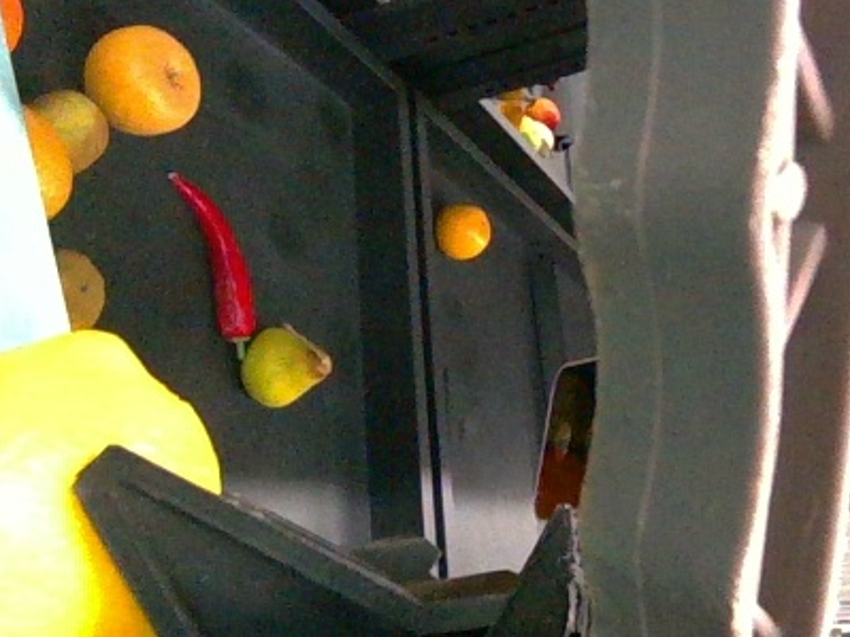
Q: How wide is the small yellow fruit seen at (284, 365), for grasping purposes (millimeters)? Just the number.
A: 67
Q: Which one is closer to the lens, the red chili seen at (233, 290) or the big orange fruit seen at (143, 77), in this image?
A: big orange fruit
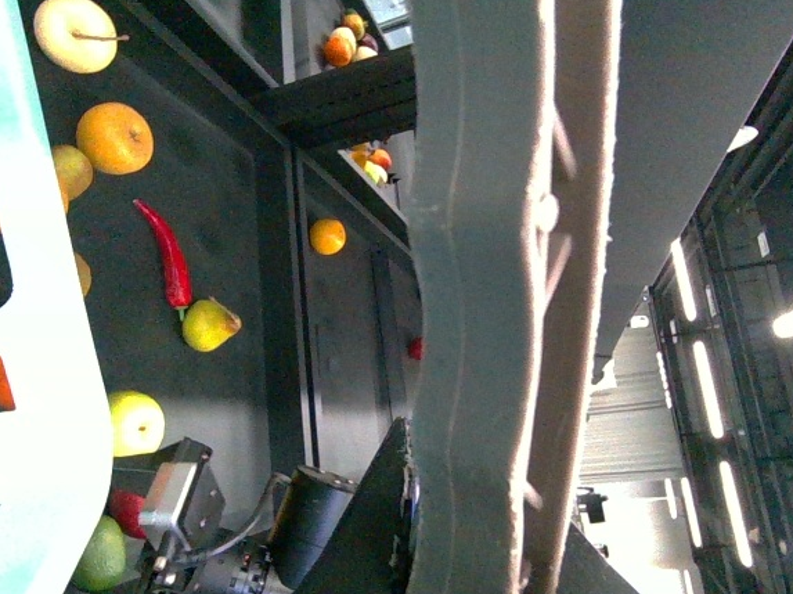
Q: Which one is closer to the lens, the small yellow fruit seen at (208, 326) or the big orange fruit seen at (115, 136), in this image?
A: big orange fruit
